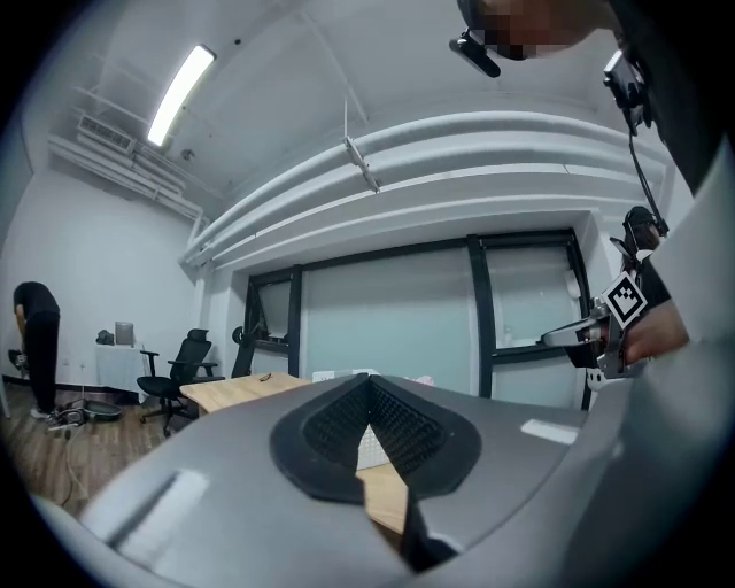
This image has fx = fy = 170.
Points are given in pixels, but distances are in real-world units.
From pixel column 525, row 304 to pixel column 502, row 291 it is twenty-one centimetres.
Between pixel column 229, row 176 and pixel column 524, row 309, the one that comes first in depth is pixel column 524, row 309.
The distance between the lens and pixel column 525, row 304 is one hundred three centimetres.
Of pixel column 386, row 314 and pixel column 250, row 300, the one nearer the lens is pixel column 386, row 314.
